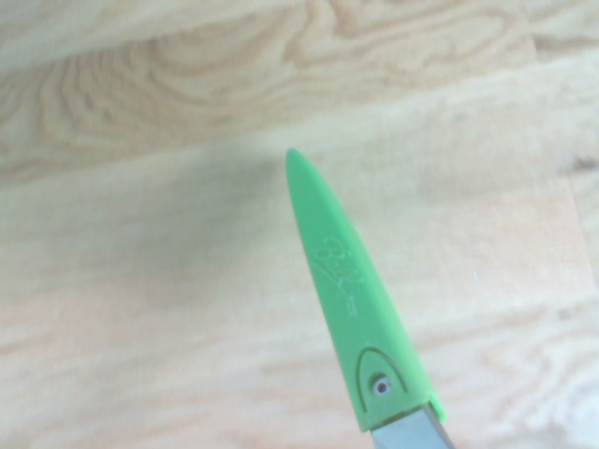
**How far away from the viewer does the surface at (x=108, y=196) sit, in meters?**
About 0.242m.

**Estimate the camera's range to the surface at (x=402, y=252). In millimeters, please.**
About 239mm.

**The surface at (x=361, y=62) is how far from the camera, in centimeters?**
About 24.0cm.

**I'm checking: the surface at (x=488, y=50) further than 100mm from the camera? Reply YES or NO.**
YES.

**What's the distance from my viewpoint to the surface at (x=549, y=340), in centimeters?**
About 23.6cm.

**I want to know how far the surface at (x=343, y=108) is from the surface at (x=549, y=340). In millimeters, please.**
About 129mm.

